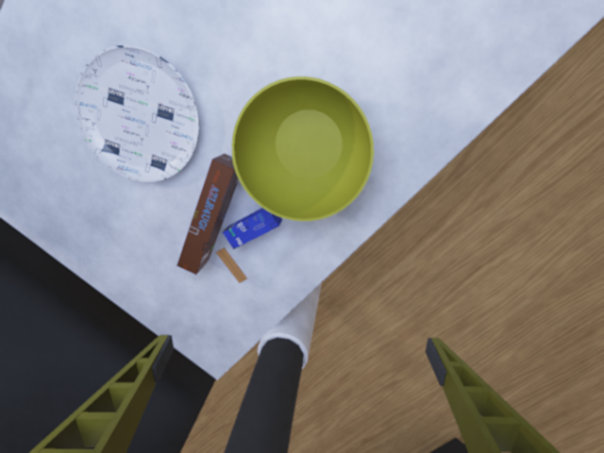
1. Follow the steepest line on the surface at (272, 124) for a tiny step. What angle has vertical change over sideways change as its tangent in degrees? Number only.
43
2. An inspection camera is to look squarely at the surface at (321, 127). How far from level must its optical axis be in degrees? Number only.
90
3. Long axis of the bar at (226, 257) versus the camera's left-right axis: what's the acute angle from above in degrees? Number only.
56
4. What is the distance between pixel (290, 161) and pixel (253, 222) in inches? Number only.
4.1
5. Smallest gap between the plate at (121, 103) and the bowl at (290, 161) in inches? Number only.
3.1
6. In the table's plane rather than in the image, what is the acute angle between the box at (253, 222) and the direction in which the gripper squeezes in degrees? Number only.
31
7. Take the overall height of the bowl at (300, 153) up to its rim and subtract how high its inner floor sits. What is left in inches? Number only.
3.0
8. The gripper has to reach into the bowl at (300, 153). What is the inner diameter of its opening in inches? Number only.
6.7
